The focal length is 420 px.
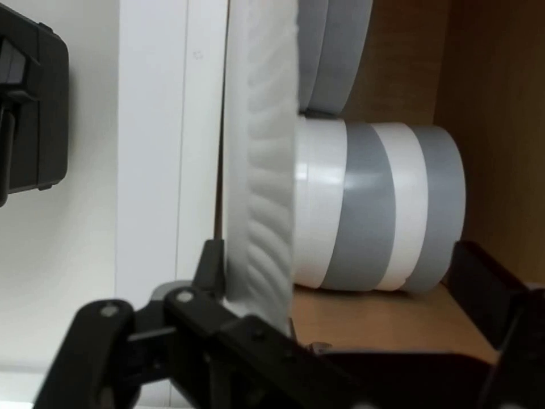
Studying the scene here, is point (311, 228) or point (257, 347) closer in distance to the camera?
point (257, 347)

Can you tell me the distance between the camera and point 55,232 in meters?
0.553

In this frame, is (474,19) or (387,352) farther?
(474,19)

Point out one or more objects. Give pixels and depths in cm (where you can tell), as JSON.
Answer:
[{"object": "cabinet", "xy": [511, 114], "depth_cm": 38.9}, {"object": "white plate", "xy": [264, 171]}]

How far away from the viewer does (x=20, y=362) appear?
582 millimetres

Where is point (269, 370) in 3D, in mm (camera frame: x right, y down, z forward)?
(-1, 32, 80)

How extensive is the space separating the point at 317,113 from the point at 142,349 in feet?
1.055

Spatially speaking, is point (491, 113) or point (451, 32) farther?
point (451, 32)

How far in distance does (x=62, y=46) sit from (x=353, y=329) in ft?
1.429

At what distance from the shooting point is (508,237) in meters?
0.377

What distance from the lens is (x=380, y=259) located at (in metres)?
0.372

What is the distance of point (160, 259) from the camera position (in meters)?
0.215

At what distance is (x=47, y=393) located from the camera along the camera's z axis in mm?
78

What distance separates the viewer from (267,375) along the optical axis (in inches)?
3.12

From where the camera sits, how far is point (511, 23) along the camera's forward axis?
1.302 feet

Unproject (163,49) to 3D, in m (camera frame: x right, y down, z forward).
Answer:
(-0.052, -0.074, 0.196)

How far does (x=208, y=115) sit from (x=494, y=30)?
1.175 ft

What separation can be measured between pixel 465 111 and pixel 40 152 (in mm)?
462
